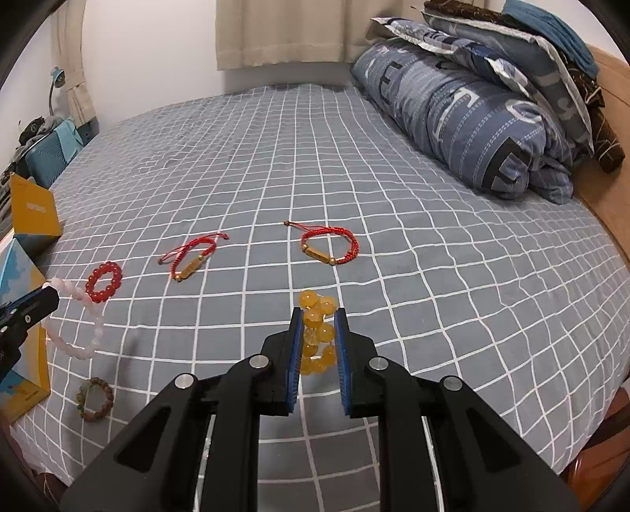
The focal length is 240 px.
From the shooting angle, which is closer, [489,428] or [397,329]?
[489,428]

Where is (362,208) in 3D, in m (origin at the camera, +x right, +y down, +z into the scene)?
(0.060, -0.070, 0.348)

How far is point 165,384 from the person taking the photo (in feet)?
0.555

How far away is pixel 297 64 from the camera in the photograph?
830mm

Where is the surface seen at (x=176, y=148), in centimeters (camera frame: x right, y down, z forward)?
(-44.1, -32.7, 58.6)

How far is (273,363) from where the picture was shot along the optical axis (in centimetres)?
7.6

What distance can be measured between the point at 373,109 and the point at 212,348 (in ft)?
2.931

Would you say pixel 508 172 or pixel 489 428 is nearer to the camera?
pixel 489 428

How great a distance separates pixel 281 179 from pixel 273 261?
0.692ft

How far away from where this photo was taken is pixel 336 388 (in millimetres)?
182

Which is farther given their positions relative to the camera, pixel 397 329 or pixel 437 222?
pixel 437 222

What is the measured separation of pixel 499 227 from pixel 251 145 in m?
0.582

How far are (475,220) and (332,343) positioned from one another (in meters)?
0.332

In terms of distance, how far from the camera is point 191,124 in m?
0.722

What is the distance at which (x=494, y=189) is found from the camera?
37.3cm

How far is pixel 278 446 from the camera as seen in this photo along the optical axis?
145 millimetres

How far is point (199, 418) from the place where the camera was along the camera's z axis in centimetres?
5.5

